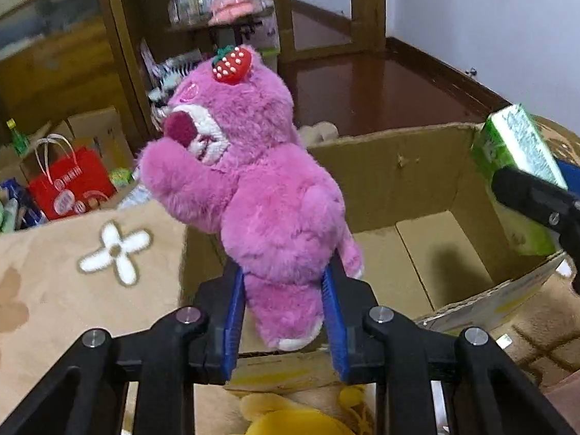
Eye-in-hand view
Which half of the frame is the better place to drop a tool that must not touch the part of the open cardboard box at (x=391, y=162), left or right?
Left

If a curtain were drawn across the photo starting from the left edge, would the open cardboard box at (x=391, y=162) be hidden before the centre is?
No

